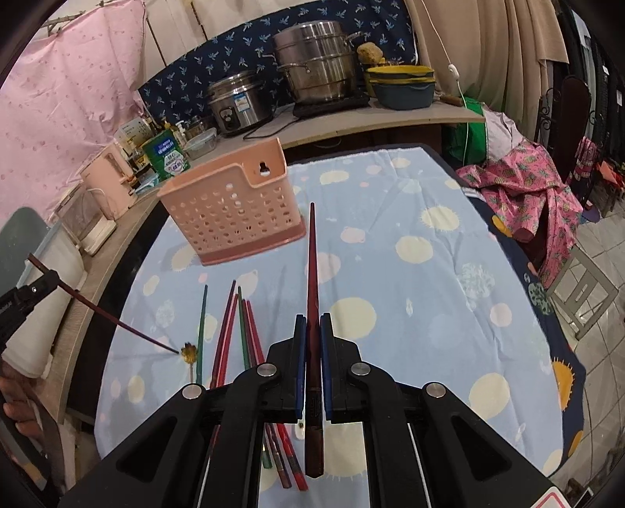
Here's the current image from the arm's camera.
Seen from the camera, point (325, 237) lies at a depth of 351 millimetres.
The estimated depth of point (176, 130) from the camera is 927 millimetres.
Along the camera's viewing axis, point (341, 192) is 423 millimetres out.
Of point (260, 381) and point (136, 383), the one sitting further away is point (136, 383).
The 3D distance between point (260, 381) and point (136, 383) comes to 346 millimetres.
